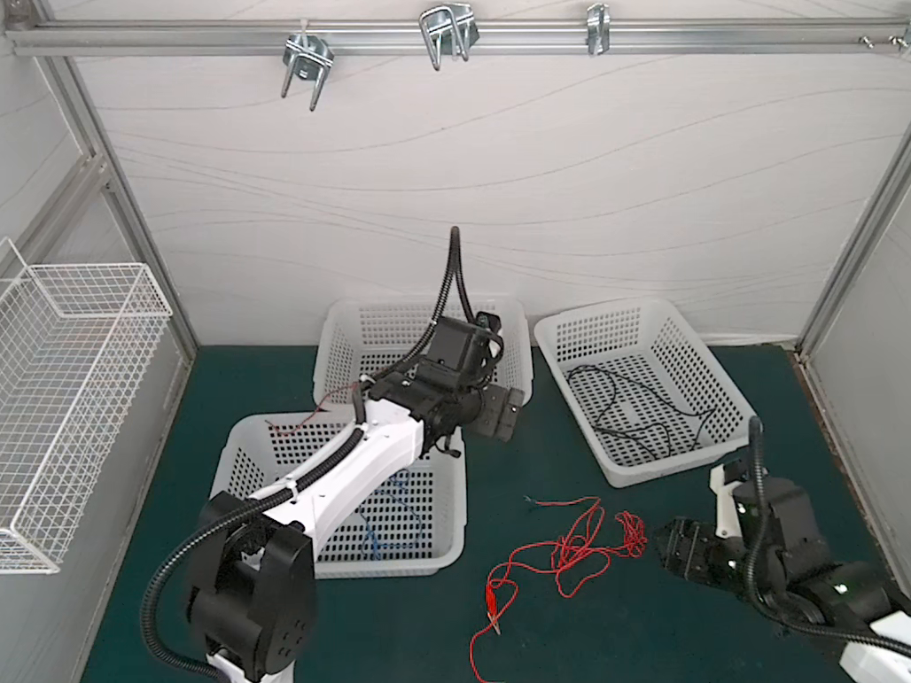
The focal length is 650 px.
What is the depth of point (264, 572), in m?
0.48
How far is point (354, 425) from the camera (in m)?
0.60
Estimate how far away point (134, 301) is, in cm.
74.1
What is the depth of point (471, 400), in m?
0.77
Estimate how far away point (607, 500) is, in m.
0.98
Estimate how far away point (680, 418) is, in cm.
113.0
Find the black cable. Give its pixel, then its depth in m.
(634, 408), 1.143 m
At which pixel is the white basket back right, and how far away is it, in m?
(637, 393), 1.171 m
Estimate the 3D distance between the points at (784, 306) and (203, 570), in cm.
110.2
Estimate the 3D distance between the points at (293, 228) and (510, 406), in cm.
50.9
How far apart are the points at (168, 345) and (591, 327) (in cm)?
79.5
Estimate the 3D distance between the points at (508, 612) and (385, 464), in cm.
35.9
